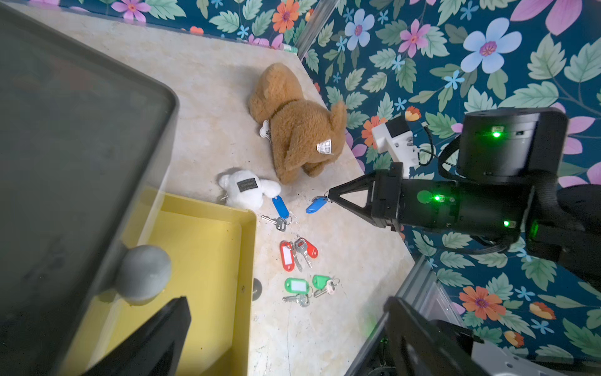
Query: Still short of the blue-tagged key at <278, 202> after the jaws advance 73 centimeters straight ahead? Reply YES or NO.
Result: NO
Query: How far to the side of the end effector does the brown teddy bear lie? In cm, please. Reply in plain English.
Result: Roughly 2 centimeters to the right.
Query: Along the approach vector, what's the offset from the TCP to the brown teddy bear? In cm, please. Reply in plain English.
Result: The brown teddy bear: 32 centimeters.
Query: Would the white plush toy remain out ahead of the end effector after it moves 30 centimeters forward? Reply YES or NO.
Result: NO
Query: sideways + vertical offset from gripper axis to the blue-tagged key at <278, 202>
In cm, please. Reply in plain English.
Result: Move 2 centimeters to the left and 12 centimeters down.
